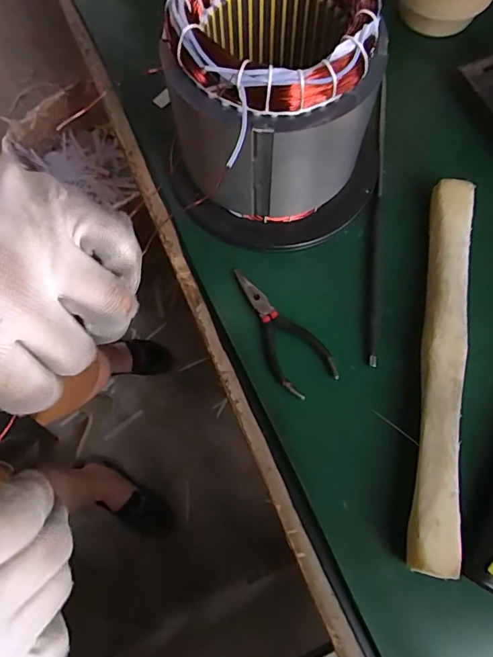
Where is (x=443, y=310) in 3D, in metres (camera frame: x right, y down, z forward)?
(0.161, -0.015, 0.374)

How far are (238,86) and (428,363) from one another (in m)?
0.25

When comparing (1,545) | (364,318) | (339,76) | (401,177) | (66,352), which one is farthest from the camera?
(401,177)

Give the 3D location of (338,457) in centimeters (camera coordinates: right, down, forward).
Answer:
(7.4, 10.3, 36.5)

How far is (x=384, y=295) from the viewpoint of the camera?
0.42 metres

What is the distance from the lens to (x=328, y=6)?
0.34 m

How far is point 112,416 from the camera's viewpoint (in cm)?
113.4

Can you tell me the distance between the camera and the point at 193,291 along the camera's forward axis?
42.2 centimetres

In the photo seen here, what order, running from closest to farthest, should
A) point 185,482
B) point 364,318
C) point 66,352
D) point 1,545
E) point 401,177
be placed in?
point 1,545 < point 66,352 < point 364,318 < point 401,177 < point 185,482

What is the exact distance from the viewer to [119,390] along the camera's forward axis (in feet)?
3.89

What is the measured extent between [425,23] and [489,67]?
0.10 meters

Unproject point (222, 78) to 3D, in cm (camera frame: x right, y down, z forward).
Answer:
(-1.5, -15.3, 28.2)

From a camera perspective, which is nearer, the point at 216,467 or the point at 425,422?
the point at 425,422

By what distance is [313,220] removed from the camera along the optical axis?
42.0 centimetres

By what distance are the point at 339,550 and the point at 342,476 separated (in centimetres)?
5.3

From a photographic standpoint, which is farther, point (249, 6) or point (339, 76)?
point (249, 6)

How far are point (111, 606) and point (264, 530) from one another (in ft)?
1.21

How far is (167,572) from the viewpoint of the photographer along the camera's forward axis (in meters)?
1.02

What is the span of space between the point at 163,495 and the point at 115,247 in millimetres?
1023

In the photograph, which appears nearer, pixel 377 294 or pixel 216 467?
pixel 377 294

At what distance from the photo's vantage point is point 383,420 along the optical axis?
37.2 centimetres

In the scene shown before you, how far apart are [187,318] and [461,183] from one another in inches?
35.50

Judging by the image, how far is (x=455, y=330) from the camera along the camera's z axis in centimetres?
36.5
